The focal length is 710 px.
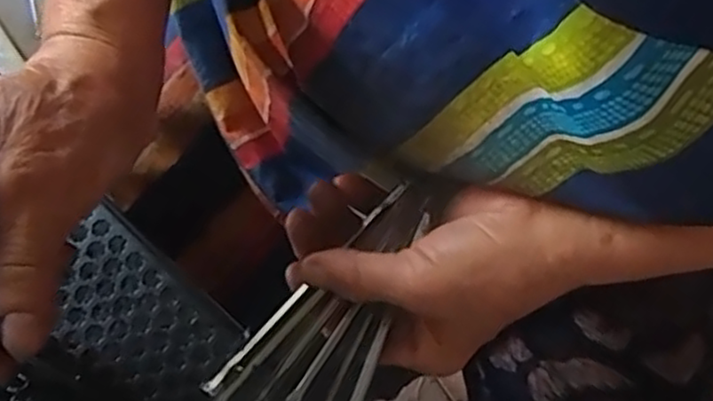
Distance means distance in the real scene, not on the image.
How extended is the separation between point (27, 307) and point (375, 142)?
0.513 feet

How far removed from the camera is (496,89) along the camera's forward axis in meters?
0.26

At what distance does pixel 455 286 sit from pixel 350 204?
7.3cm

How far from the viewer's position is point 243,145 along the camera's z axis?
1.408 ft

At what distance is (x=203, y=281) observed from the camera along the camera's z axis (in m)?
0.51

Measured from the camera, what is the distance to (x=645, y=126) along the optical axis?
0.19 m

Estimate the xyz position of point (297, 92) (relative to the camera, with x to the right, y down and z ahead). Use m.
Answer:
(-0.030, -0.054, 0.358)

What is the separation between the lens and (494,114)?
26.9 centimetres

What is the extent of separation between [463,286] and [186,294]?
0.13 m

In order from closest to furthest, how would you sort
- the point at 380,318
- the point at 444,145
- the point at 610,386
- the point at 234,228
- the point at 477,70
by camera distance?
the point at 477,70
the point at 444,145
the point at 380,318
the point at 610,386
the point at 234,228

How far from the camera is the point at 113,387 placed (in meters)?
0.32

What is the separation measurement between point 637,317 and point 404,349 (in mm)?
165

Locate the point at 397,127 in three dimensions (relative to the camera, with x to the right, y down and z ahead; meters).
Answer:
(0.017, -0.030, 0.295)

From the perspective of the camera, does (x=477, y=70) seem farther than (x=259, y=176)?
No

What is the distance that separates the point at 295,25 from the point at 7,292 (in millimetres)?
161

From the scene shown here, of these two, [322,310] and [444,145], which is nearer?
[444,145]

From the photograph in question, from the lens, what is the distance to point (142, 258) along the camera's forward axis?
337 mm

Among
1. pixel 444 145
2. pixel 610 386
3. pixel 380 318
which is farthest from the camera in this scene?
pixel 610 386

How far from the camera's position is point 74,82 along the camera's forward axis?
9.35 inches

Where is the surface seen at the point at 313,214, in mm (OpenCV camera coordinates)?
(-20, 6, 329)

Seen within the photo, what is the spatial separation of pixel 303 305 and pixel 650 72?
190 millimetres

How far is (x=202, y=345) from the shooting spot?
0.33 meters

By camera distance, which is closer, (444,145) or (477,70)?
(477,70)
